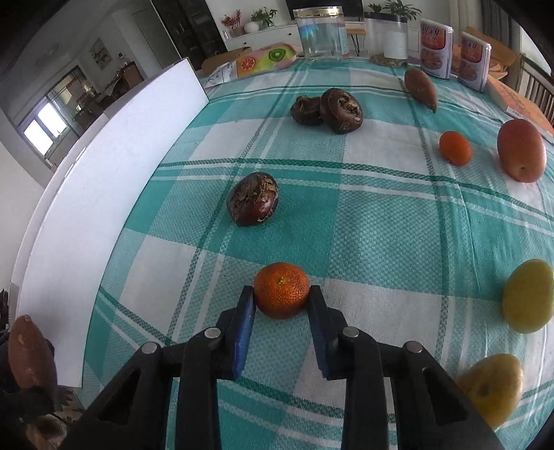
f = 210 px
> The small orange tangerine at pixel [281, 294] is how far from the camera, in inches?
4
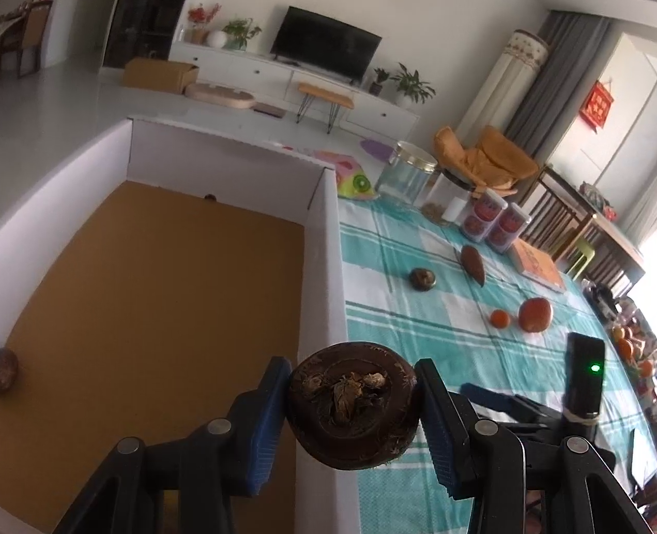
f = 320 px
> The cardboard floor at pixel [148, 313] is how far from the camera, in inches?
10
